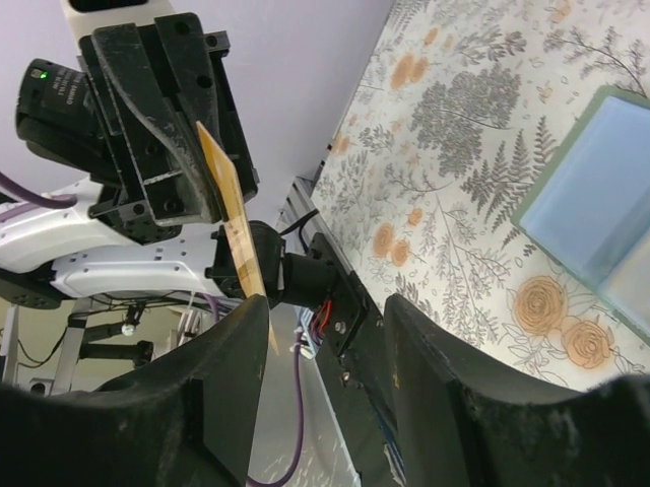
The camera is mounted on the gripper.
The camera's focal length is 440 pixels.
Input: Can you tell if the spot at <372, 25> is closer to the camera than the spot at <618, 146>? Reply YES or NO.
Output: NO
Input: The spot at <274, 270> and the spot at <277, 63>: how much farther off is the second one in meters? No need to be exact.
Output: 0.23 m
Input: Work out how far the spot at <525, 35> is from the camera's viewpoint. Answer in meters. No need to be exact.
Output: 0.36 m
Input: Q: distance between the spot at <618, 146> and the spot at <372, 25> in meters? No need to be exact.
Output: 0.53 m
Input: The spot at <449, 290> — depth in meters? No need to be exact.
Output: 0.36 m
